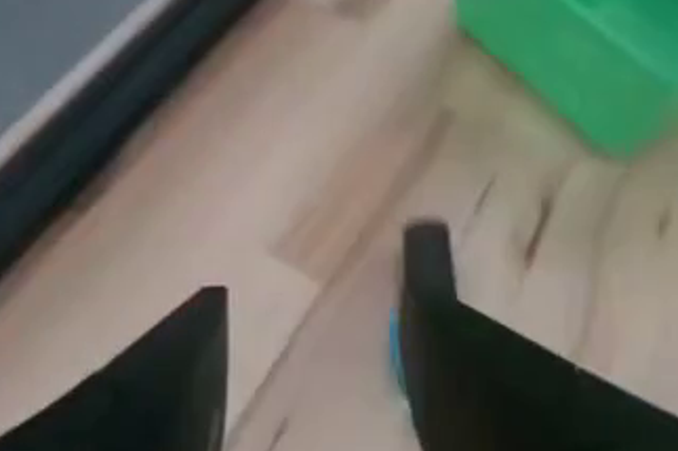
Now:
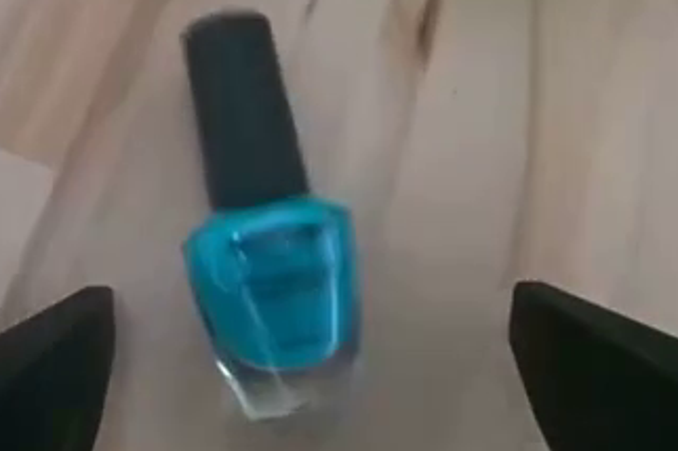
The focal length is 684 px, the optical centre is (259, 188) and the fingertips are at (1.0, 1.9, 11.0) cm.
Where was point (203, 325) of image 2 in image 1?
[394, 378]
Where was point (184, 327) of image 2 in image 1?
[381, 375]
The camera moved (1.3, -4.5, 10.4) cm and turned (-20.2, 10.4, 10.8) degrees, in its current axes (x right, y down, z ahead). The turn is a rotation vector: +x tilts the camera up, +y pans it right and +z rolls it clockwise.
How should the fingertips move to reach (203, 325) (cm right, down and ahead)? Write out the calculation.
Match in image 1: (394, 378)
Lens distortion: small
Corrected for the turn = (394, 378) rotated by (20.2, -10.4, -10.8) degrees = (275, 116)
Disparity in y = 116 − 325 = -209 px
Pixels from centre = 116 − 188 = -72 px
Depth = (focal length × move down − pixels from centre × move ahead) / disparity = (684 × (-4.5) − (-72) × 10.4) / (-209) = (-3078 − (-748.8)) / (-209) = -2329.2 / (-209) = 11.1 cm
Right of the camera = (x − centre x) × depth / focal length = (203 − 259) × 11.1 / 684 = -0.9 cm
Down from the camera = (y − centre y) × depth / focal length = (325 − 188) × 11.1 / 684 = 2.2 cm
From the fingertips = (right, down, depth) − fingertips = (-0.9, 2.2, 11.1) − (1.0, 1.9, 11.0) = (-1.9, 0.3, 0.1) cm
Between the fingers? yes
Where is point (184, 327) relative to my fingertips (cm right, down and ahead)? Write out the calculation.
Match in image 1: (381, 375)
Lens distortion: small
Corrected for the turn = (381, 375) rotated by (20.2, -10.4, -10.8) degrees = (262, 116)
Disparity in y = 116 − 327 = -211 px
Pixels from centre = 116 − 188 = -72 px
Depth = (focal length × move down − pixels from centre × move ahead) / disparity = (684 × (-4.5) − (-72) × 10.4) / (-211) = (-3078 − (-748.8)) / (-211) = -2329.2 / (-211) = 11.0 cm
Right of the camera = (x − centre x) × depth / focal length = (184 − 259) × 11.0 / 684 = -1.2 cm
Down from the camera = (y − centre y) × depth / focal length = (327 − 188) × 11.0 / 684 = 2.2 cm
From the fingertips = (right, down, depth) − fingertips = (-1.2, 2.2, 11.0) − (1.0, 1.9, 11.0) = (-2.2, 0.3, 0.0) cm
Between the fingers? maybe
